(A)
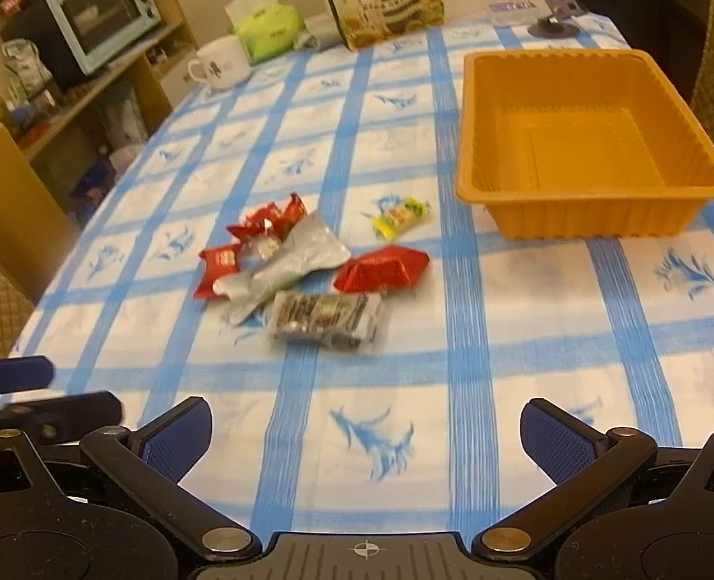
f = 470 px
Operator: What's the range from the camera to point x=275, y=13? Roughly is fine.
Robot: 0.83 m.
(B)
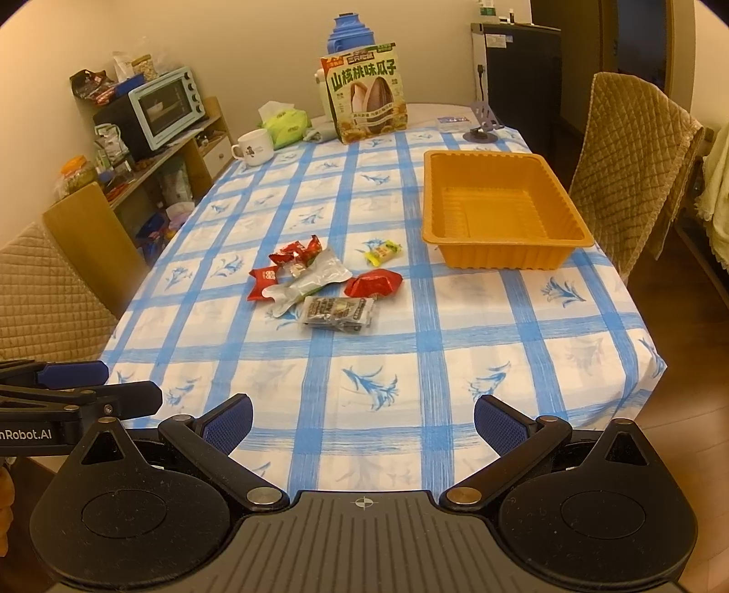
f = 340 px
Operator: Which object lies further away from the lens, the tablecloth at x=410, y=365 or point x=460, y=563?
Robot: The tablecloth at x=410, y=365.
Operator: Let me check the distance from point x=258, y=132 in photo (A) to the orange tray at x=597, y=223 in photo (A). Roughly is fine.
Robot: 0.47 m.
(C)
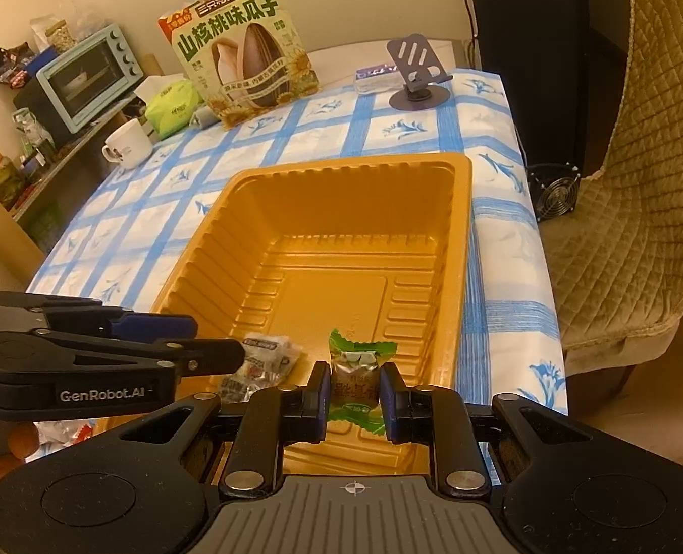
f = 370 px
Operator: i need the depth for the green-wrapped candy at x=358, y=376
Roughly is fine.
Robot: 0.13 m.
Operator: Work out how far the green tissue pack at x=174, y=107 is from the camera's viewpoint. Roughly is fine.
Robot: 0.70 m.
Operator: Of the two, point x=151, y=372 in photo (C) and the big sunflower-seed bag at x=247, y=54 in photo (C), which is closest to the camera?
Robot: Point x=151, y=372 in photo (C).
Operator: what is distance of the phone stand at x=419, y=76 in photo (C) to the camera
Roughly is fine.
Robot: 0.44 m.
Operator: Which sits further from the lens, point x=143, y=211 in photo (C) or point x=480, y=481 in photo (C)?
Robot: Point x=143, y=211 in photo (C).
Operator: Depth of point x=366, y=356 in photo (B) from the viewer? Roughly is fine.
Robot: 0.37 m.
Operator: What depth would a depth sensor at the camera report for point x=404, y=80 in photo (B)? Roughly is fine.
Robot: 1.23 m.
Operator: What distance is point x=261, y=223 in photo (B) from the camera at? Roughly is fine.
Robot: 0.60 m.
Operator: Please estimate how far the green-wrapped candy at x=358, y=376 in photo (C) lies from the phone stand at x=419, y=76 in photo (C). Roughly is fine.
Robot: 0.44 m.
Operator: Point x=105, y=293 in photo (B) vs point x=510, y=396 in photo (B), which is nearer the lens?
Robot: Point x=510, y=396 in photo (B).
